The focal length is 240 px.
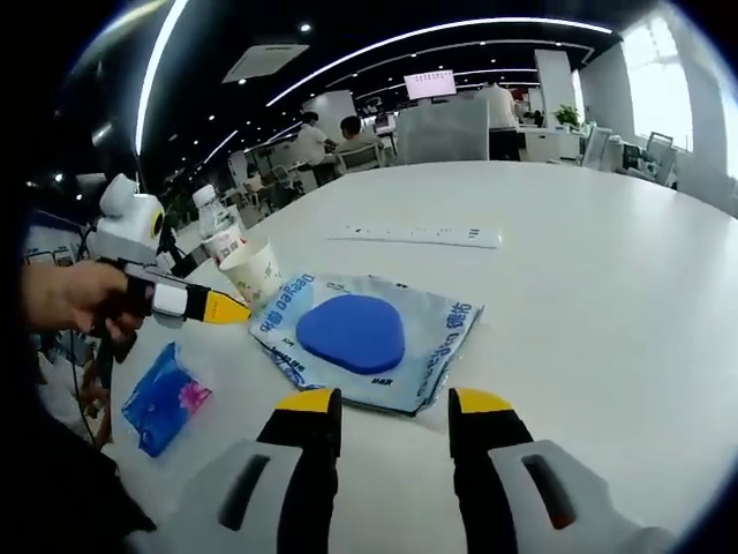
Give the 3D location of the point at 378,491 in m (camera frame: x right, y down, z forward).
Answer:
(-0.007, 0.128, 0.110)

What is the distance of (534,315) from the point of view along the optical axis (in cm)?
19.1

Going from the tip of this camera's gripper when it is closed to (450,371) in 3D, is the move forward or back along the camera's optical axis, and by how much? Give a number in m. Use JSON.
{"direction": "forward", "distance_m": 0.045}

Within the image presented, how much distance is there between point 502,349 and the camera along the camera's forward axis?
6.89 inches

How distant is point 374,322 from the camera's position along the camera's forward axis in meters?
0.211

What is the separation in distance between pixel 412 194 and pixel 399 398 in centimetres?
48.4

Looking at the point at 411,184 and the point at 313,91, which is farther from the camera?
the point at 313,91

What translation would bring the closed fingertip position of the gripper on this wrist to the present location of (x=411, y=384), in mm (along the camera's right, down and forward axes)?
(4, 17, 34)

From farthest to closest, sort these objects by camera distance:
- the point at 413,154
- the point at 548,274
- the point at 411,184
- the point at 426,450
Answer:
the point at 413,154, the point at 411,184, the point at 548,274, the point at 426,450

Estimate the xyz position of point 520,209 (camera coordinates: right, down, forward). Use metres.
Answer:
(0.228, -0.128, 0.370)

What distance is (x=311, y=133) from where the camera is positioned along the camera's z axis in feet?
9.820

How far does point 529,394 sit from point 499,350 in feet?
0.150

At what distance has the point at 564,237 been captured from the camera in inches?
10.81

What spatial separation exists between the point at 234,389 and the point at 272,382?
51mm

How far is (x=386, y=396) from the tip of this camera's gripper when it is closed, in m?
0.042

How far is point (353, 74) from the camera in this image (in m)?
3.910

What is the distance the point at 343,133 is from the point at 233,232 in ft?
8.662

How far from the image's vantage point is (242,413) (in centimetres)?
17.0

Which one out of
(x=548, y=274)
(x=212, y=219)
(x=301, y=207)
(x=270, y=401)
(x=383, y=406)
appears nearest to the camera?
(x=383, y=406)

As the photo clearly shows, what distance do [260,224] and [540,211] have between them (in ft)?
2.578

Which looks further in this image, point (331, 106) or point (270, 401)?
point (331, 106)

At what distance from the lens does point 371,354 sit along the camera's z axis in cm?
18.6

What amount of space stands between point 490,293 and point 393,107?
3.744 metres

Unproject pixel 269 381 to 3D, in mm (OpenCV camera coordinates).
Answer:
(-114, 93, 198)

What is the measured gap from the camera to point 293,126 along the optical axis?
466.1cm

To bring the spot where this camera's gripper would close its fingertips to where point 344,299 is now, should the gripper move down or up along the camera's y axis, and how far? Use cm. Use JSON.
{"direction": "up", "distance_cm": 3.9}

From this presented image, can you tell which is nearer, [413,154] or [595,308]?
[595,308]
